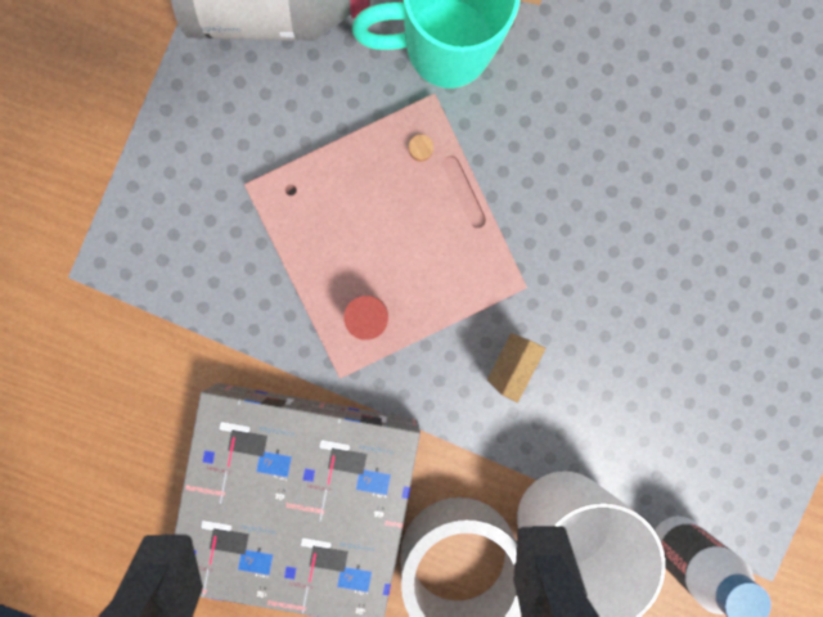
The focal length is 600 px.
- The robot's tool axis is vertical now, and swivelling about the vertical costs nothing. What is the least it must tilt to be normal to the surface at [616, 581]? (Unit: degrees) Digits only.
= 87
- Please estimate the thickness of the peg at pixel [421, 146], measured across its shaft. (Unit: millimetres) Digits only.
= 18
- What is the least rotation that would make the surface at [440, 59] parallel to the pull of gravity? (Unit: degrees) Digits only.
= 2
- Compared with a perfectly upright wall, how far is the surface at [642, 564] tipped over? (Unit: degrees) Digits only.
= 2
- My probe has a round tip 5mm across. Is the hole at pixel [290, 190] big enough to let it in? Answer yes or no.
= Yes.
